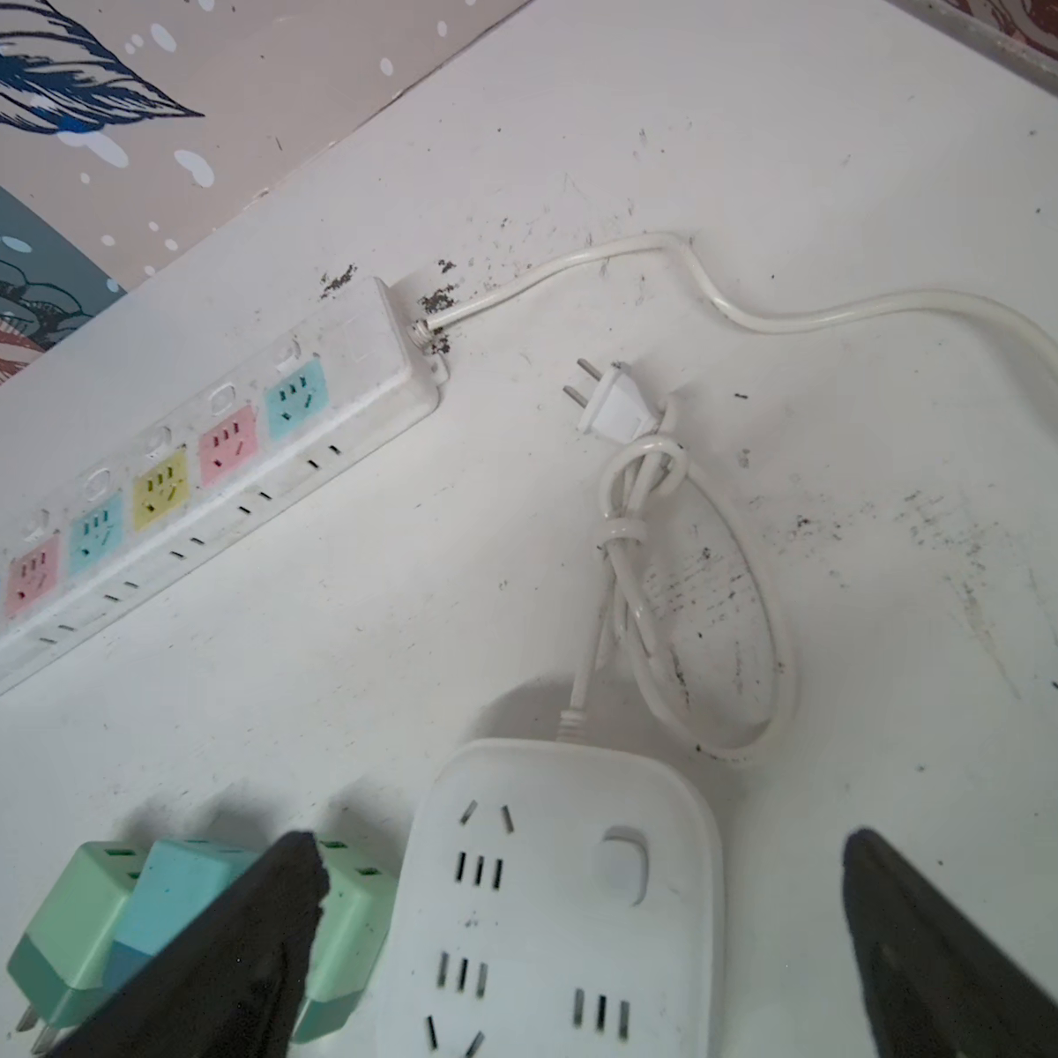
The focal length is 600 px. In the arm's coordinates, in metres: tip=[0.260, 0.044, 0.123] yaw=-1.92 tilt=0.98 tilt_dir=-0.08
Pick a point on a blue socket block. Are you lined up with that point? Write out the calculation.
Blue socket block: pixel (297, 398)
Where the gripper would land, going straight down: (689, 846)
Gap right in the image ≈ -0.177 m
Gap up in the image ≈ 0.186 m
Image right, in the arm's axes = (cos(yaw), sin(yaw)) = (cos(-1.92), sin(-1.92)) = (-0.342, -0.940)
Image up, in the arm's axes = (-sin(yaw), cos(yaw)) = (0.940, -0.342)
Move = gap right · image right + gap up · image up = -0.177 · (-0.342, -0.940) + 0.186 · (0.940, -0.342) = (0.235, 0.103) m
Target = tip + move = (0.260, 0.044) + (0.235, 0.103) = (0.495, 0.147) m
Length of the move = √(0.235² + 0.103²) = 0.257 m
Lined up (within 0.02 m)? 0.257 ≥ 0.02, so no
